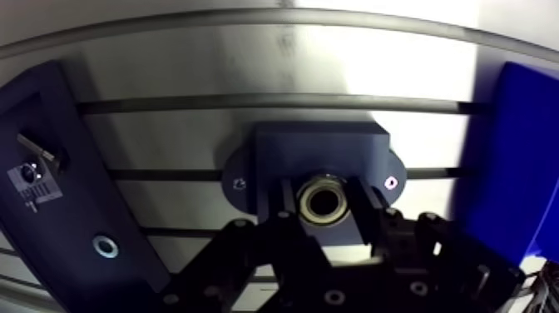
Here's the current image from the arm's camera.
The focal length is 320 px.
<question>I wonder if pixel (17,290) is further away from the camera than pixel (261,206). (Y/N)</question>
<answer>Y</answer>
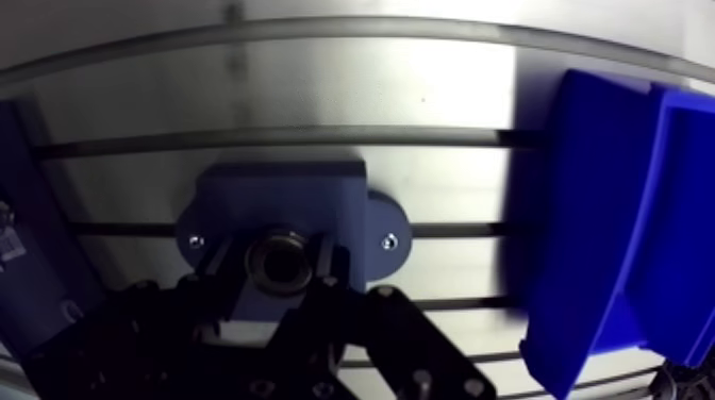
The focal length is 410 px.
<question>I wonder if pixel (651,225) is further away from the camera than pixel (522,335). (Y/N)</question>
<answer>N</answer>
